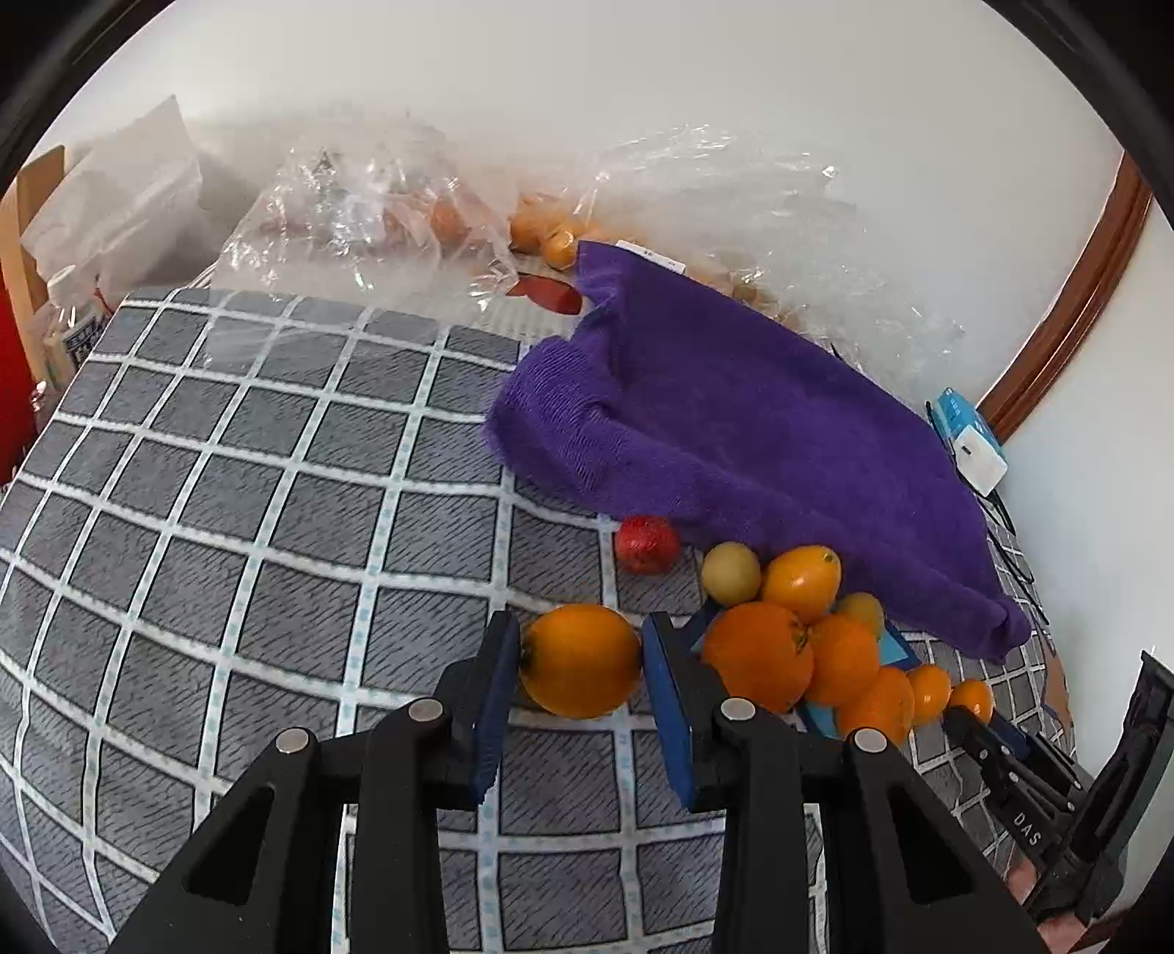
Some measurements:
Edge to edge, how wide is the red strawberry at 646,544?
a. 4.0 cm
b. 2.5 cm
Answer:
b.
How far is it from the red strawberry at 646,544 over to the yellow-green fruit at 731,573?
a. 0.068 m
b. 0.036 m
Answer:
b.
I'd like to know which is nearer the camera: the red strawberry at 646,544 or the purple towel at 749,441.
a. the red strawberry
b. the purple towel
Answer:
a.
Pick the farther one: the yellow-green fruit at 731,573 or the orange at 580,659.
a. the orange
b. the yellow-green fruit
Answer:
b.
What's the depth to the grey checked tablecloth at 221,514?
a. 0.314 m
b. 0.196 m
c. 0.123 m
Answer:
c.
